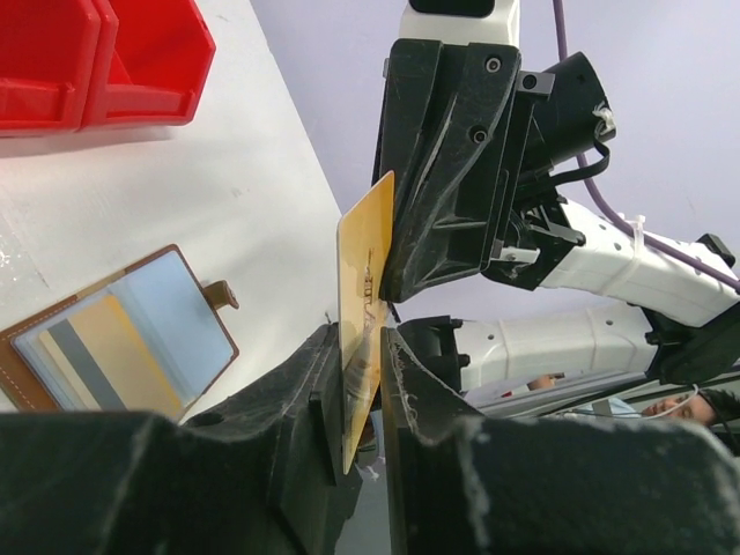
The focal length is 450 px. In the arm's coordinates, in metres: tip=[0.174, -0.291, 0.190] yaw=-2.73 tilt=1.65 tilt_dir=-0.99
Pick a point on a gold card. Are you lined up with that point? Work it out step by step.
Gold card: pixel (365, 226)
Where the gripper would land if lowered vertically: (354, 331)
Error right in the image ~ -0.030 m (measured parallel to the ground, though from here the point appears right of the landing spot)
Error up in the image ~ 0.008 m
Image right, in the arm's axes = (cos(yaw), sin(yaw)) = (cos(-2.73), sin(-2.73)) = (-0.916, -0.400)
Image up, in the arm's axes = (-sin(yaw), cos(yaw)) = (0.400, -0.916)
Move = error right * image right + error up * image up = -0.030 * (-0.916, -0.400) + 0.008 * (0.400, -0.916) = (0.031, 0.005) m
Target = tip + move = (0.174, -0.291) + (0.031, 0.005) = (0.205, -0.286) m
Length of the move = sqrt(0.031**2 + 0.005**2) = 0.031 m
Lined up (within 0.02 m)? 0.031 >= 0.02, so no
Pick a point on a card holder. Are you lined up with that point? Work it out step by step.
Card holder: pixel (140, 341)
Where the gripper would land if lowered vertically: (354, 331)
Error right in the image ~ 0.031 m (measured parallel to the ground, though from here the point appears left of the landing spot)
Error up in the image ~ 0.086 m (measured parallel to the ground, though from here the point appears below the landing spot)
Image right, in the arm's axes = (cos(yaw), sin(yaw)) = (cos(-2.73), sin(-2.73)) = (-0.916, -0.400)
Image up, in the arm's axes = (-sin(yaw), cos(yaw)) = (0.400, -0.916)
Move = error right * image right + error up * image up = 0.031 * (-0.916, -0.400) + 0.086 * (0.400, -0.916) = (0.006, -0.091) m
Target = tip + move = (0.174, -0.291) + (0.006, -0.091) = (0.180, -0.382) m
Length of the move = sqrt(0.006**2 + (-0.091)**2) = 0.091 m
Lined up (within 0.02 m)? 0.091 >= 0.02, so no
